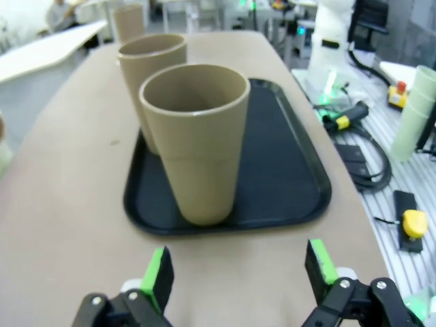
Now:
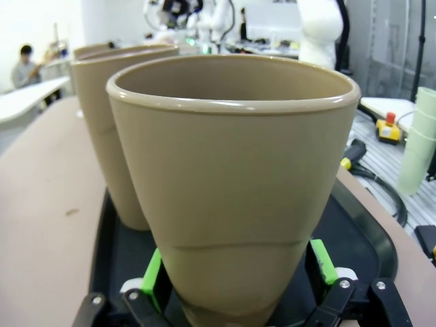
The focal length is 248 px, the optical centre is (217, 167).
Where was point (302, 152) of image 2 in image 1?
[198, 129]
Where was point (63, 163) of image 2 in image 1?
[107, 106]
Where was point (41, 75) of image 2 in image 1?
[76, 14]
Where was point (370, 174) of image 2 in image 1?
[367, 135]
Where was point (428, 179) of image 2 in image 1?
[416, 151]
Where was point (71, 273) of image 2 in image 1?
[113, 182]
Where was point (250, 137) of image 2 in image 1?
[180, 125]
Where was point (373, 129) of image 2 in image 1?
[385, 94]
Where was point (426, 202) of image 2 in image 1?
[415, 171]
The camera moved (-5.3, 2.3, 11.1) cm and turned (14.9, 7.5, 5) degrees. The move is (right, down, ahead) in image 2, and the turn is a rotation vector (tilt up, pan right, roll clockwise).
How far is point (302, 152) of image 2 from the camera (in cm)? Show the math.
Match in image 1: (198, 129)
Lens distortion: small
With the camera's turn undone = (198, 129) rotated by (-14.9, -7.5, -5) degrees = (164, 197)
Disparity in x = 164 − 302 = -138 px
Pixels from centre = 164 − 217 = -53 px
Depth = (focal length × move right − pixels from centre × move ahead) ÷ disparity = (248 × (-5.3) − (-53) × 11.1) ÷ (-138) = (-1314.4 − (-588.3)) ÷ (-138) = -726.1 ÷ (-138) = 5.3 cm
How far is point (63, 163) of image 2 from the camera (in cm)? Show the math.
Match in image 1: (107, 106)
Lens distortion: too large to triangulate
Depth by eye ≈ 33.5 cm
